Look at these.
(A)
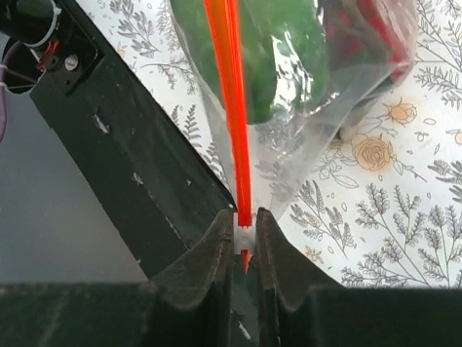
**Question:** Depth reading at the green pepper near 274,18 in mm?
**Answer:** 153 millimetres

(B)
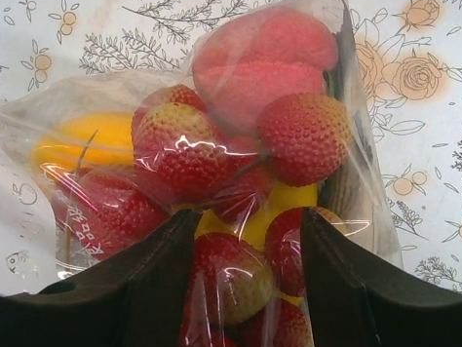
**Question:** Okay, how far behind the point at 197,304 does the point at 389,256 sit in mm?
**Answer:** 87 millimetres

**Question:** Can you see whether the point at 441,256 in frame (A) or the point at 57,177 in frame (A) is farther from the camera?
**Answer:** The point at 57,177 in frame (A)

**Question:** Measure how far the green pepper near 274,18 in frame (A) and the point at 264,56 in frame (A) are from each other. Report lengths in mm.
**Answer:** 15 millimetres

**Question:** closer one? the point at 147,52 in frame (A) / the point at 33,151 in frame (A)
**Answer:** The point at 147,52 in frame (A)

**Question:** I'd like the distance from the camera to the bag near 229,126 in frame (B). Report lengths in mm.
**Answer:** 165 millimetres

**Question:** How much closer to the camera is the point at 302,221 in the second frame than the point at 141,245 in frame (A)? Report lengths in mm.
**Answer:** 252 millimetres

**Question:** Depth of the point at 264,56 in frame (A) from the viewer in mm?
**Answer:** 156 millimetres

